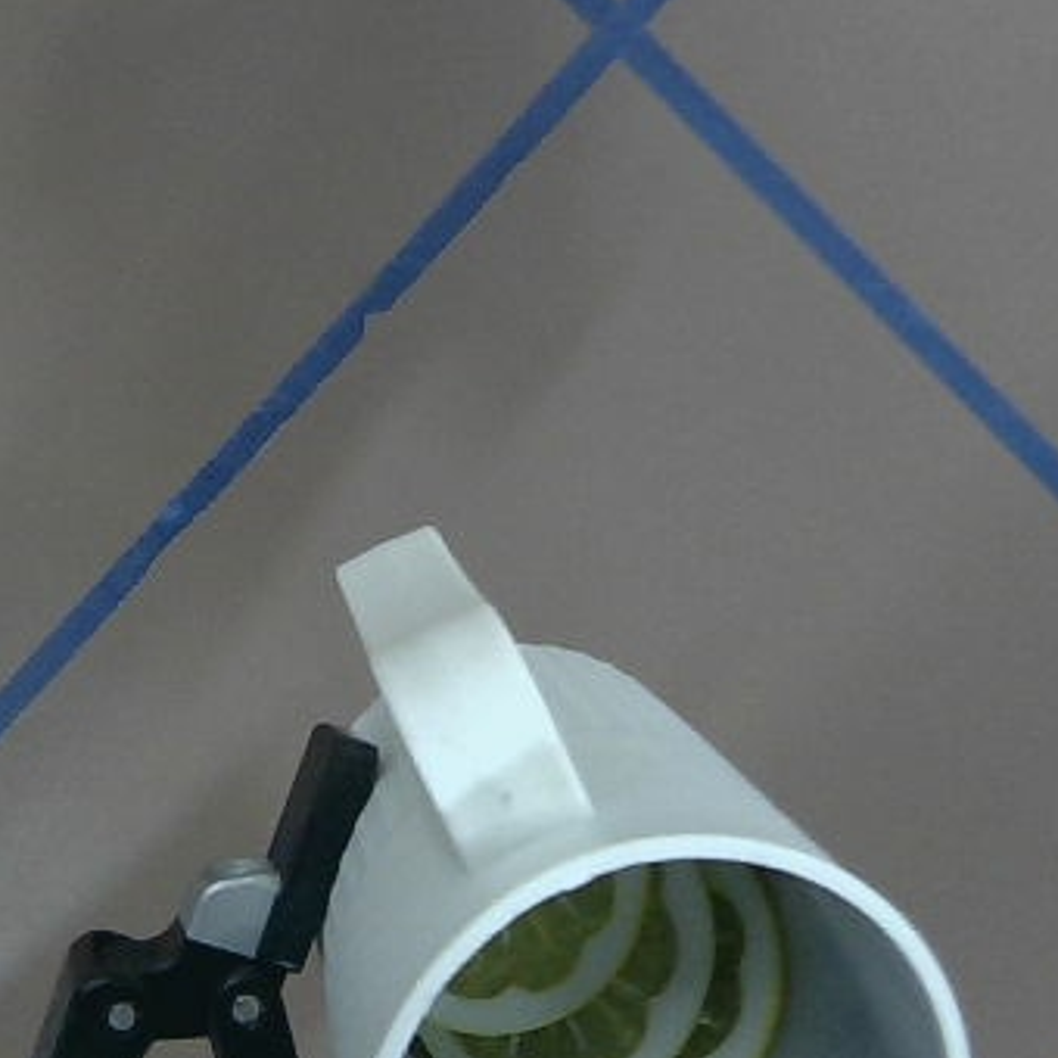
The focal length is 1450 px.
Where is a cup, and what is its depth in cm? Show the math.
Position in the image: (539, 776)
Endpoints: (340, 879), (857, 879)
Apparent size = 857 - 340 = 517 px
True size ≈ 8.1 cm
Distance = focal length · true size / apparent size = 1450 · 8.1 / 517 = 22.7 cm
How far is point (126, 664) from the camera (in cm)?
46.1
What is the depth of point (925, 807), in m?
0.507
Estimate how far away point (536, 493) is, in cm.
45.6
